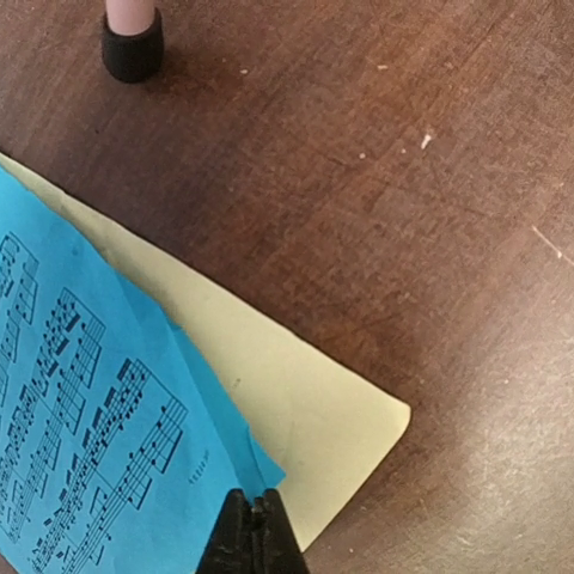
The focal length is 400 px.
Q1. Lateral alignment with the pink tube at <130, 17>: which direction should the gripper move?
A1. Left.

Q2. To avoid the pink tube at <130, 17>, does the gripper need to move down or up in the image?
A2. Down.

